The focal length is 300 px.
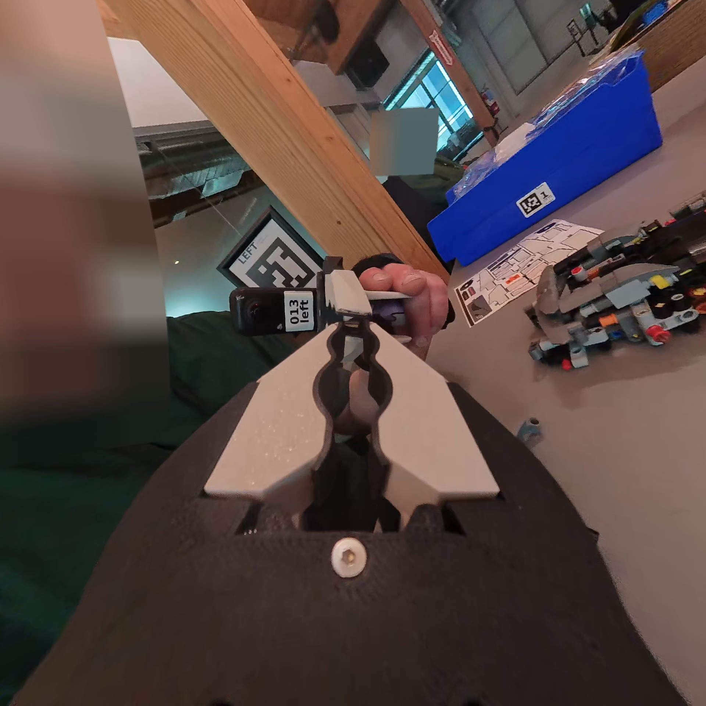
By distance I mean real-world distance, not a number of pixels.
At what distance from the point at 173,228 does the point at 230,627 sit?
7.730 ft

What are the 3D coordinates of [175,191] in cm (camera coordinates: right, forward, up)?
(-178.4, 297.2, 162.1)

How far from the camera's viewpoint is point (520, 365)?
0.253m

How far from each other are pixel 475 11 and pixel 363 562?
7289 millimetres

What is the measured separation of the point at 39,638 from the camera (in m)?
0.204

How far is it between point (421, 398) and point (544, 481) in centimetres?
3.5

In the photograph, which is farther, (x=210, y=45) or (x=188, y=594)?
(x=210, y=45)

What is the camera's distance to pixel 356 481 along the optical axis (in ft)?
1.217

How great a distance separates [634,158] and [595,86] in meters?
0.099

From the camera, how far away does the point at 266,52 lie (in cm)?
65.9

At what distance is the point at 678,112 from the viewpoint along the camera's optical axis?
1.254 feet

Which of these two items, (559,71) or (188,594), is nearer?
(188,594)

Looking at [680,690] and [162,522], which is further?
[680,690]

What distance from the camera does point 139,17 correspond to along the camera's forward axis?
0.628m

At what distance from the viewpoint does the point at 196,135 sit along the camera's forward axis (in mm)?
2354

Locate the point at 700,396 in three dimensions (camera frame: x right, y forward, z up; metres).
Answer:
(0.174, 0.148, -0.022)

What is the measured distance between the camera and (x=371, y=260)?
10.58 inches
